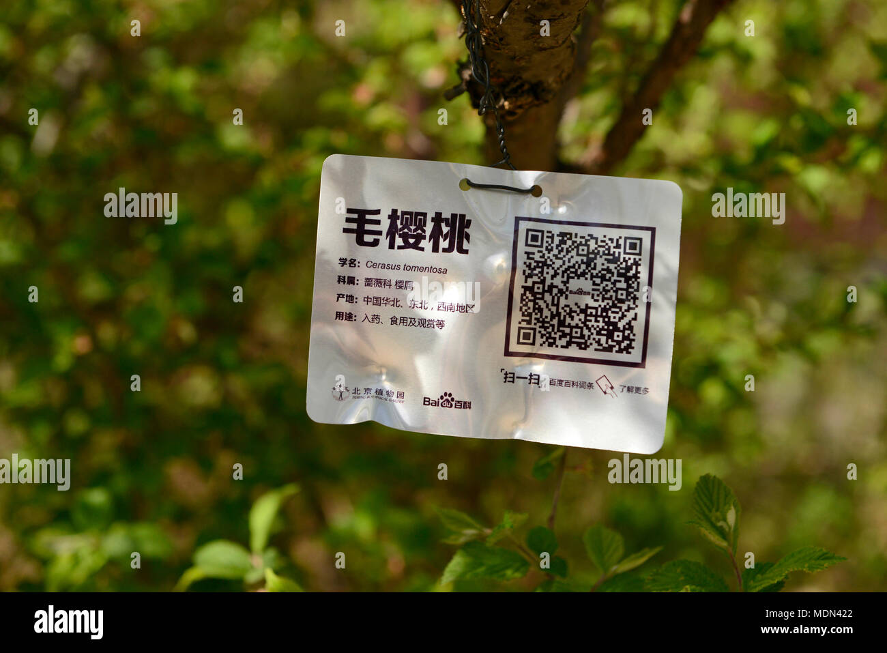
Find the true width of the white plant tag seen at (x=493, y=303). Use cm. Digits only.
12.5
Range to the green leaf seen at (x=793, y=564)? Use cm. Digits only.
26.1
